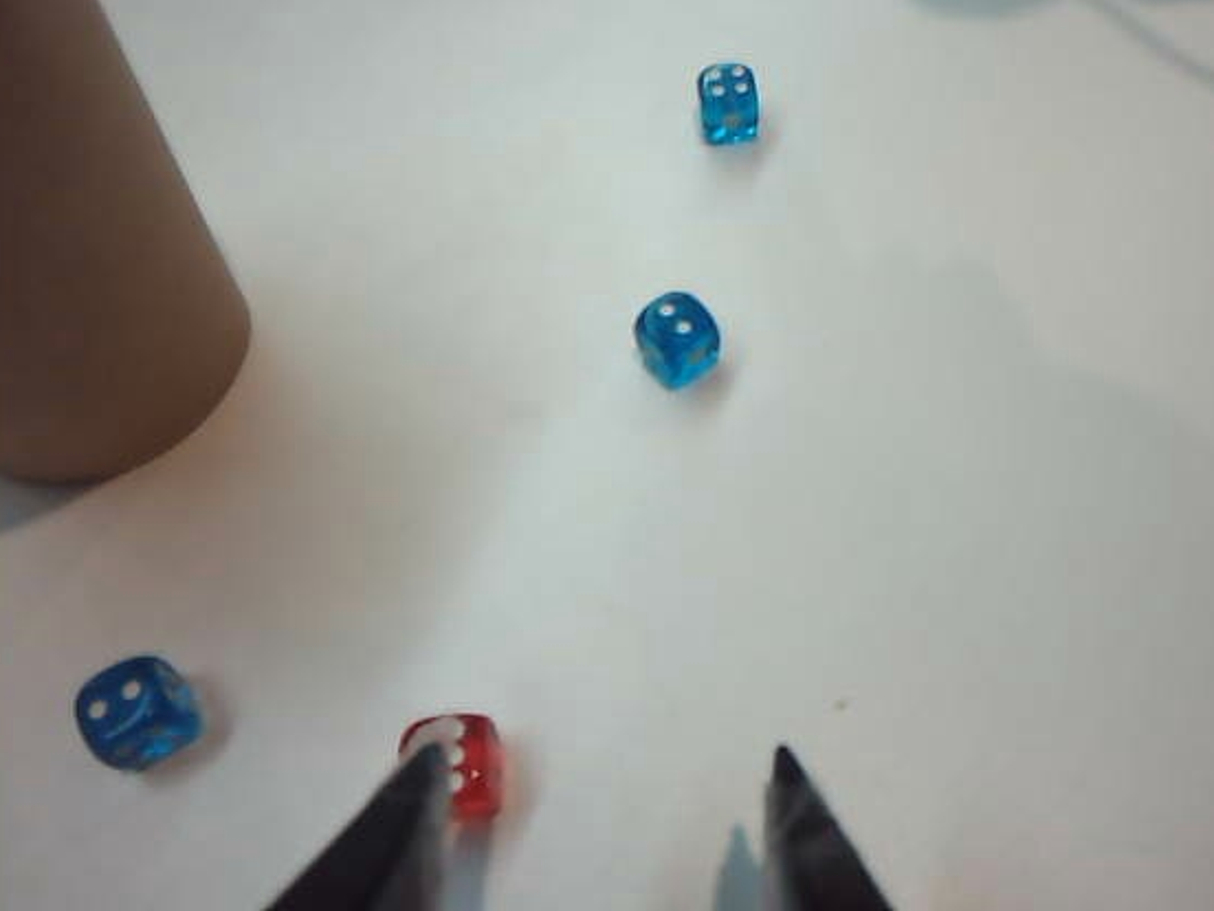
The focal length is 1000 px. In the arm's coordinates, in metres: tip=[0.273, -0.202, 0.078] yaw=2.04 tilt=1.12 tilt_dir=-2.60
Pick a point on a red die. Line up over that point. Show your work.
Red die: at (469, 740)
Spot straight below the gripper: (679, 876)
Gap right in the image ≈ -0.027 m
Gap up in the image ≈ 0.015 m
Image right, in the arm's axes = (cos(yaw), sin(yaw)) = (cos(2.04), sin(2.04)) = (-0.452, 0.892)
Image up, in the arm's axes = (-sin(yaw), cos(yaw)) = (-0.892, -0.452)
Move = gap right × image right + gap up × image up = -0.027 × (-0.452, 0.892) + 0.015 × (-0.892, -0.452) = (-0.001, -0.031) m
New position = tip + move = (0.273, -0.202) + (-0.001, -0.031) = (0.272, -0.233) m
Distance to move = √((-0.001)² + (-0.031)²) = 0.031 m
Lined up before the move (within 0.02 m)? 0.031 ≥ 0.02, so no
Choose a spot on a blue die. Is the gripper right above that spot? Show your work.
Blue die: at (137, 711)
Spot straight below the gripper: (679, 876)
Gap right in the image ≈ -0.074 m
Gap up in the image ≈ 0.018 m
Image right, in the arm's axes = (cos(yaw), sin(yaw)) = (cos(2.04), sin(2.04)) = (-0.452, 0.892)
Image up, in the arm's axes = (-sin(yaw), cos(yaw)) = (-0.892, -0.452)
Move = gap right × image right + gap up × image up = -0.074 × (-0.452, 0.892) + 0.018 × (-0.892, -0.452) = (0.017, -0.074) m
New position = tip + move = (0.273, -0.202) + (0.017, -0.074) = (0.290, -0.276) m
Distance to move = √(0.017² + (-0.074)²) = 0.076 m
Lined up (within 0.02 m)? 0.076 ≥ 0.02, so no
